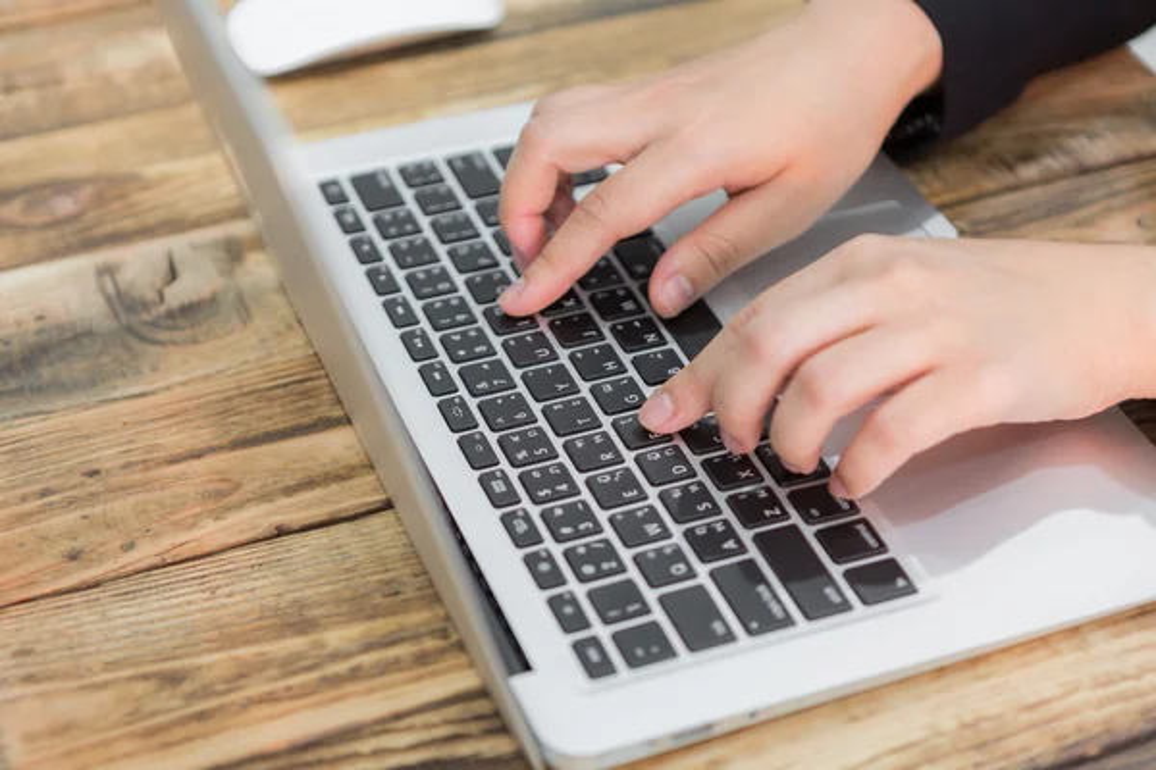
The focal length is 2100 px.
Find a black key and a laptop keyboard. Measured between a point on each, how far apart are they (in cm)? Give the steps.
Black key: at (802, 572), depth: about 74.9 cm
Laptop keyboard: at (586, 441), depth: about 79.9 cm
Offset in the image plane: about 8.9 cm
Depth offset = 79.9 - 74.9 = 5.0 cm
Total distance = sqrt(offset in the image plane^2 + depth offset^2) = sqrt(8.9^2 + 5.0^2) = 10.2 cm
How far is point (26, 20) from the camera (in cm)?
107.9
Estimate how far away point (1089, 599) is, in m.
0.755
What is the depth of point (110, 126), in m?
1.007
